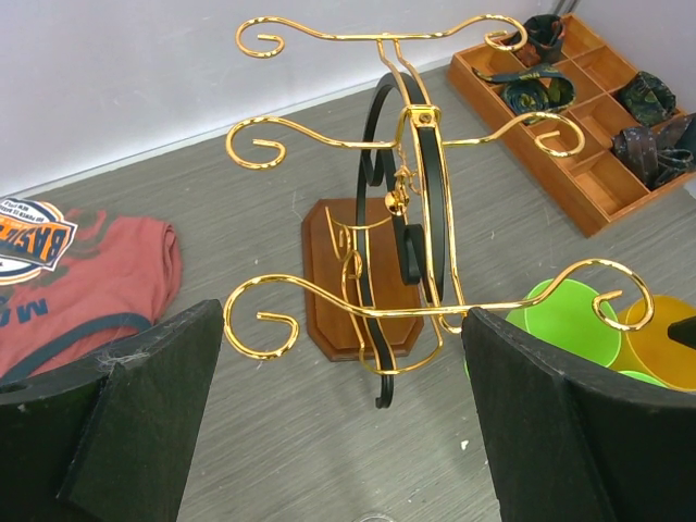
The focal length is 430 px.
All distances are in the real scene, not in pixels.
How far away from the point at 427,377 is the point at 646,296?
277mm

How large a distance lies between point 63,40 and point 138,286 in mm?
271

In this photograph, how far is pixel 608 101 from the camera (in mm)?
652

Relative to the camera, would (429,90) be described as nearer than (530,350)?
No

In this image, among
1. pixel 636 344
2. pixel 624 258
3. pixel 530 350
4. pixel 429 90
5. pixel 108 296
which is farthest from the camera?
pixel 429 90

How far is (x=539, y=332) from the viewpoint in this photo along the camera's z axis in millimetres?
432

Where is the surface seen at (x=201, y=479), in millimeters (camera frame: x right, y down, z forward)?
(-148, 219, 427)

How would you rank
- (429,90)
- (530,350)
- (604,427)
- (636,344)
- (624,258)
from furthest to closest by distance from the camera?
(429,90)
(624,258)
(636,344)
(530,350)
(604,427)

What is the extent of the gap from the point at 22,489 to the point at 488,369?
4.21 inches

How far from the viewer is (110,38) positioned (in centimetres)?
46.3

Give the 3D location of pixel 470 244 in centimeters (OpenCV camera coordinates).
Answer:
(16.4, -2.5, 57.2)

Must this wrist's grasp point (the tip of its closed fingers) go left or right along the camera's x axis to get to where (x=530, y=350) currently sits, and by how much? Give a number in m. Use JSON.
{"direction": "right", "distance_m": 0.045}

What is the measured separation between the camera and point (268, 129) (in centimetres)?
62.8

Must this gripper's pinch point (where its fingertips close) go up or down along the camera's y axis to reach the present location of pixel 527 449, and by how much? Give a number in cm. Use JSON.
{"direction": "down", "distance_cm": 2.6}

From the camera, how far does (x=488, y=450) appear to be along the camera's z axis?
0.403ft

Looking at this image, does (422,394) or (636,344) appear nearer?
(636,344)

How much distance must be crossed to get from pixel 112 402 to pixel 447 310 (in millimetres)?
186

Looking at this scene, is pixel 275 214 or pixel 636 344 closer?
pixel 636 344

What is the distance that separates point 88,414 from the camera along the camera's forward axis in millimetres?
73

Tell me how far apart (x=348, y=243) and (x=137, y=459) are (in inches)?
17.72

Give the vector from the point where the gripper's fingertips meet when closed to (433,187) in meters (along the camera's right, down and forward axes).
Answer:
(0.053, -0.062, 0.105)

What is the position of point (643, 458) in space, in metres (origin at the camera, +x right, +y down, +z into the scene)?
(0.042, 0.028, 0.060)

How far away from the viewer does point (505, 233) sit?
1.915ft

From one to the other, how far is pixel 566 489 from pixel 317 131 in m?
0.610

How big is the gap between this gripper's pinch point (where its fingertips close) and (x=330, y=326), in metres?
0.347

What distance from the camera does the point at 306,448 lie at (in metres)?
0.447

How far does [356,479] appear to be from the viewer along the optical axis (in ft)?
1.440
